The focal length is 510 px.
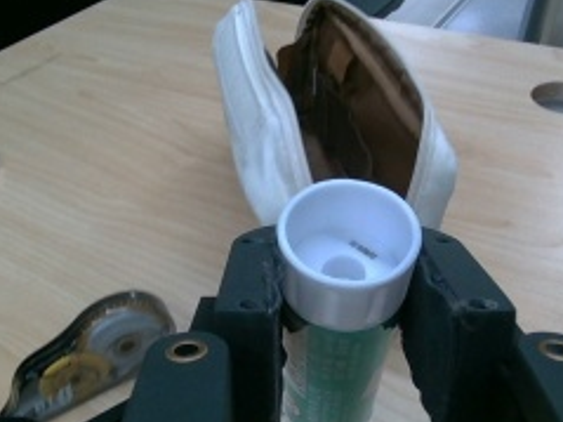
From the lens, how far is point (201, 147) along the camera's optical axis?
39.9 cm

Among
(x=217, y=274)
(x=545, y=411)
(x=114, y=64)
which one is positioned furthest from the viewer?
(x=114, y=64)

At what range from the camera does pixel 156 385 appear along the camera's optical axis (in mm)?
62

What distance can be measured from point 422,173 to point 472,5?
2210 millimetres

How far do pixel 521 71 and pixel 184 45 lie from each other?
12.85 inches

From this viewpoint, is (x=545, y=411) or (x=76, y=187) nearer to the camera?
(x=545, y=411)

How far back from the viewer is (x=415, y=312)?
0.289ft

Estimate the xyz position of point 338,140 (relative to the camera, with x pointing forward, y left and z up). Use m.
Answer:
(0.329, -0.037, 0.045)

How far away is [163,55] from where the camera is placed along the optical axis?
527 millimetres

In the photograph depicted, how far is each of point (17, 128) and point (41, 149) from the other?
1.93 inches

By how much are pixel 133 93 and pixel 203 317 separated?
43.0 centimetres

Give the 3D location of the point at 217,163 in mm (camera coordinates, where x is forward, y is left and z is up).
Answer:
(381, 46, 34)

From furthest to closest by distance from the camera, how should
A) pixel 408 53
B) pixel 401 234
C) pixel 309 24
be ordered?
pixel 408 53, pixel 309 24, pixel 401 234

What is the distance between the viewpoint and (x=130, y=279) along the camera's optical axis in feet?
0.997

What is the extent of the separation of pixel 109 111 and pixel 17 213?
13.2cm

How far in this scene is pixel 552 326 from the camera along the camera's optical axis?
0.249m

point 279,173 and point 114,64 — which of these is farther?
point 114,64

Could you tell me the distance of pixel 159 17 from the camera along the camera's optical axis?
0.607m

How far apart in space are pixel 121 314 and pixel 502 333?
19.4 centimetres

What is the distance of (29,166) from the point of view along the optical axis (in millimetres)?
405

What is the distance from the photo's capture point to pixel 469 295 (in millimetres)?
75

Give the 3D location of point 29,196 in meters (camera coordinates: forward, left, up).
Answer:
(0.374, 0.180, 0.010)
